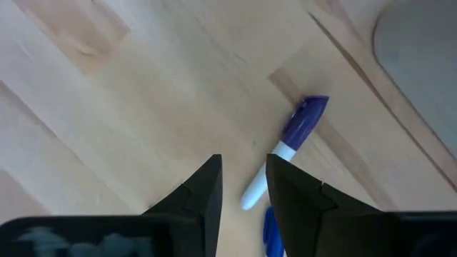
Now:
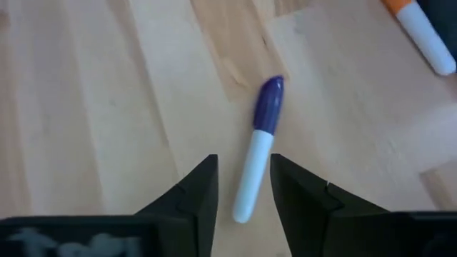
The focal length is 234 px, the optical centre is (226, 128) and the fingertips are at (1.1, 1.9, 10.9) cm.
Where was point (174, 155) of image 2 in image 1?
[71, 148]
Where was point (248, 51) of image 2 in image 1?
[80, 15]
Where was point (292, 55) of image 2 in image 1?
[123, 3]
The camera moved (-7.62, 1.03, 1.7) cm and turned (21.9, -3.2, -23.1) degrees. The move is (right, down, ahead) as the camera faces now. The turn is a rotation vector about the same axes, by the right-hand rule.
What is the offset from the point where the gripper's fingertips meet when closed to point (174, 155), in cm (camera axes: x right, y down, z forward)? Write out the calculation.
Same point in image 1: (71, 148)
Lens distortion: small
Corrected for the turn = (71, 148) rotated by (-21.9, 3.2, 23.1) degrees = (68, 176)
Shift in x = 68 − 174 = -106 px
Pixels from centre = 68 − 226 = -158 px
Depth = (focal length × move right − pixels from centre × move ahead) / shift = (234 × (-7.62) − (-158) × 1.7) / (-106) = (-1783.08 − (-268.6)) / (-106) = -1514.48 / (-106) = 14.3 cm
Right of the camera = (x − centre x) × depth / focal length = (174 − 226) × 14.3 / 234 = -3.2 cm
Down from the camera = (y − centre y) × depth / focal length = (155 − 128) × 14.3 / 234 = 1.7 cm
Offset = (right, down, depth) − fingertips = (-3.2, 1.7, 14.3) − (1.1, 1.9, 10.9) = (-4.3, -0.2, 3.4) cm
Would the fingertips close on that exact spot? no
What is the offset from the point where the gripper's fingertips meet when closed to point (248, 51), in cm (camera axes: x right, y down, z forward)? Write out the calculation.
Same point in image 1: (80, 15)
Lens distortion: small
Corrected for the turn = (80, 15) rotated by (-21.9, 3.2, 23.1) degrees = (145, 75)
Shift in x = 145 − 248 = -103 px
Pixels from centre = 145 − 226 = -81 px
Depth = (focal length × move right − pixels from centre × move ahead) / shift = (234 × (-7.62) − (-81) × 1.7) / (-103) = (-1783.08 − (-137.7)) / (-103) = -1645.38 / (-103) = 16.0 cm
Right of the camera = (x − centre x) × depth / focal length = (248 − 226) × 16.0 / 234 = 1.5 cm
Down from the camera = (y − centre y) × depth / focal length = (51 − 128) × 16.0 / 234 = -5.3 cm
Offset = (right, down, depth) − fingertips = (1.5, -5.3, 16.0) − (1.1, 1.9, 10.9) = (0.4, -7.2, 5.1) cm
Would the fingertips close on that exact spot? no
